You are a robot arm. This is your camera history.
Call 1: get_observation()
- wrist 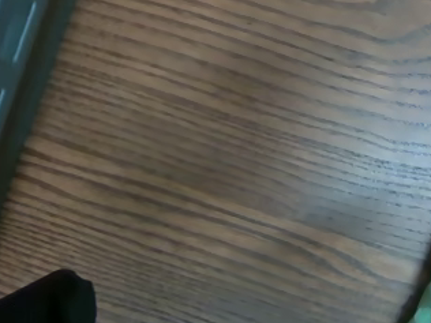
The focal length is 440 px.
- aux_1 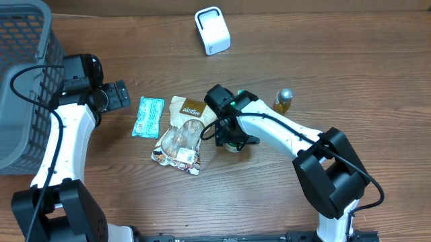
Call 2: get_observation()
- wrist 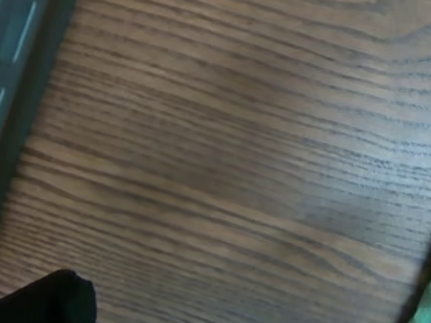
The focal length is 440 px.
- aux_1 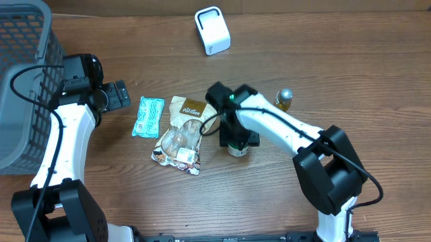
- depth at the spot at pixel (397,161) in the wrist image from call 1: 201 mm
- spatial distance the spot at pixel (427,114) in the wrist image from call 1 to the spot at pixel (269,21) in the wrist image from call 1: 90 mm
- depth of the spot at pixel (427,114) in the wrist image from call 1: 198 mm
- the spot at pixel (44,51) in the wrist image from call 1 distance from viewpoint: 221 mm
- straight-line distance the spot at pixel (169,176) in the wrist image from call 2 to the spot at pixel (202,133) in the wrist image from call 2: 26 mm
